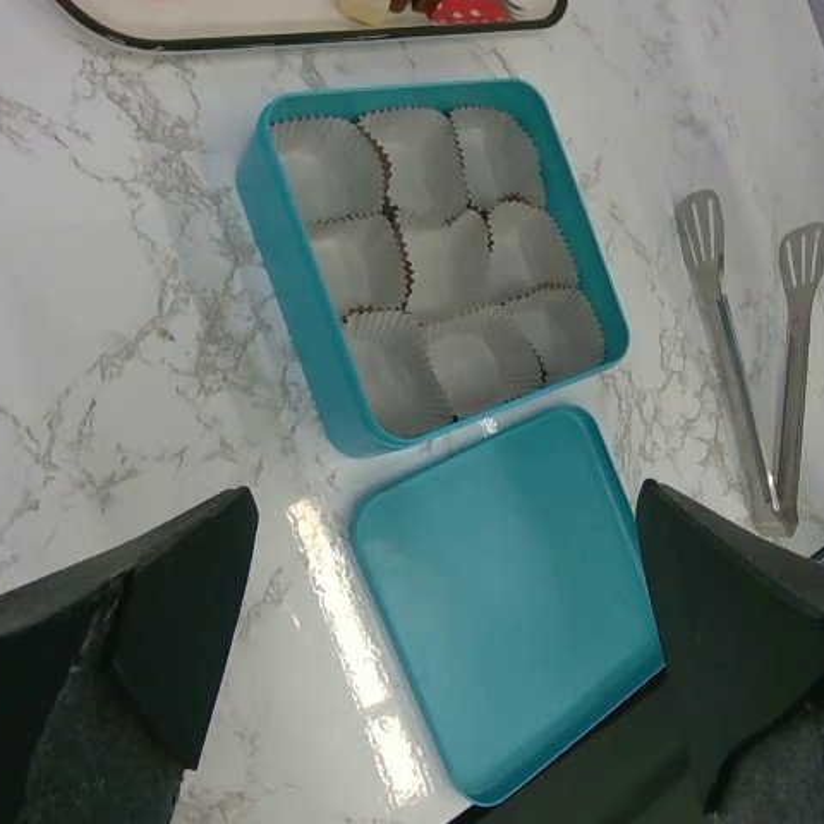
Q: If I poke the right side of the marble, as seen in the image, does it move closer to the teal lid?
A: no
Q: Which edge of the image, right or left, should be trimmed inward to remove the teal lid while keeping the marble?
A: right
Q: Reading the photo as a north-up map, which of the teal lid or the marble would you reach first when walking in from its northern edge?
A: the marble
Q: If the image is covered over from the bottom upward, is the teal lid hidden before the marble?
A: yes
